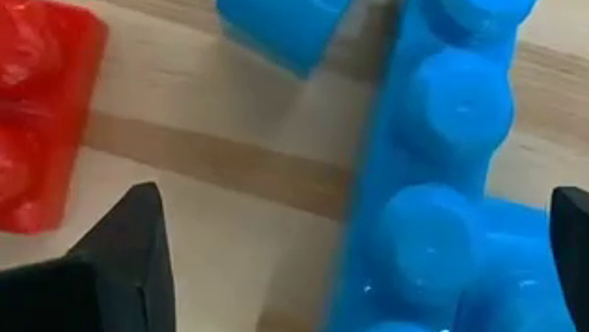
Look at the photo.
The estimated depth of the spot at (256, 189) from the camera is 0.191 meters.
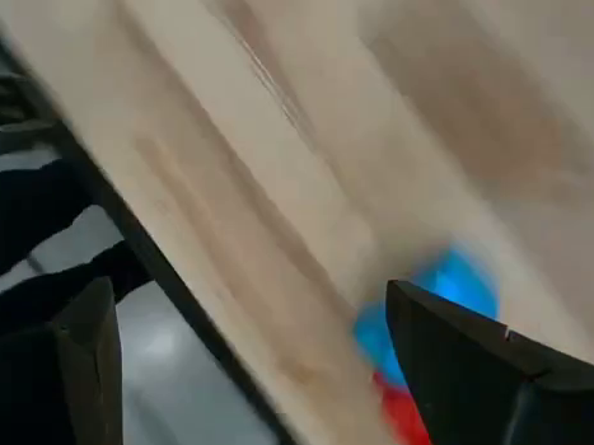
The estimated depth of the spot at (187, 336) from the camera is 0.301 meters.
